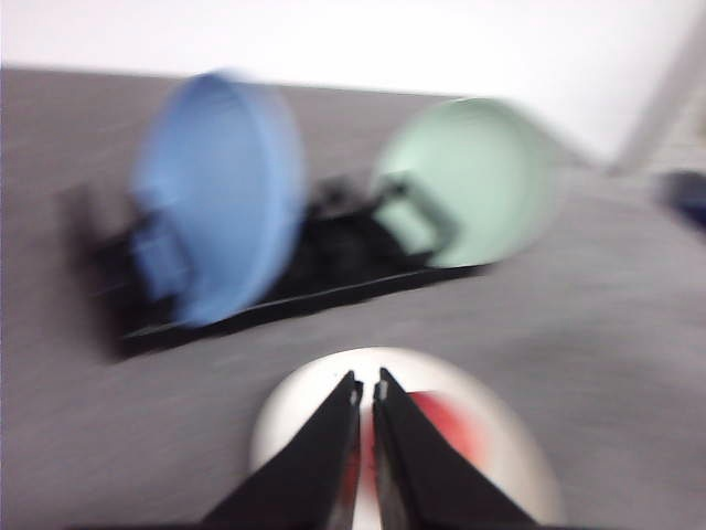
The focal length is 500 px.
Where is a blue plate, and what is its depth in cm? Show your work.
Position in the image: (218, 187)
Endpoints: (218, 73), (218, 319)
Apparent span = 319 - 73 = 246 px
Physical span ~ 19.5 cm
Distance from the camera = focal length * physical span / apparent span = 500 * 19.5 / 246 = 39.6 cm
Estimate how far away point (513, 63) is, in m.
1.152
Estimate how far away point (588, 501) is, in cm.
40.4
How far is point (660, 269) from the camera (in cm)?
73.2
